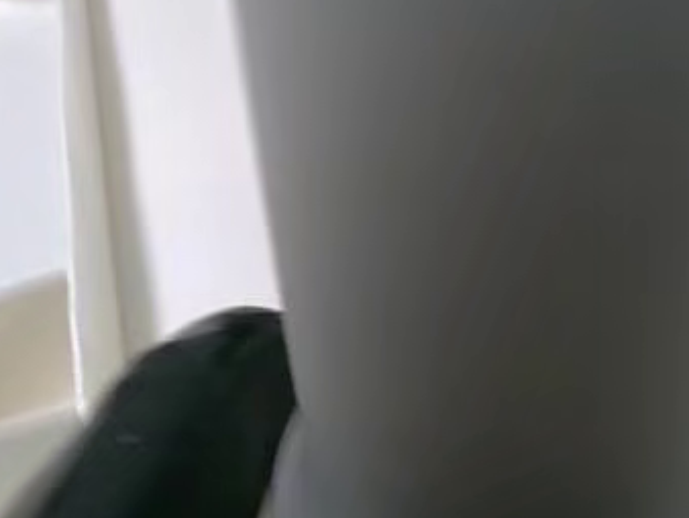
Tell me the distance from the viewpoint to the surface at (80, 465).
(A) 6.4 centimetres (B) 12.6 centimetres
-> A
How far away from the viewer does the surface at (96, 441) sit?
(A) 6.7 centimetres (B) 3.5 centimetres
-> A
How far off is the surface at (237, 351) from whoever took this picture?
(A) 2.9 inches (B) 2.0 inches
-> A
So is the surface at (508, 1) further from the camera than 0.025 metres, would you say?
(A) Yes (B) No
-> A
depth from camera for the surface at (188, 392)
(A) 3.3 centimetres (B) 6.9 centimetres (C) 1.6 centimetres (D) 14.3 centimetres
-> B
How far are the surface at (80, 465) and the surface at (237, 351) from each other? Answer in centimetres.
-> 1.6 centimetres.
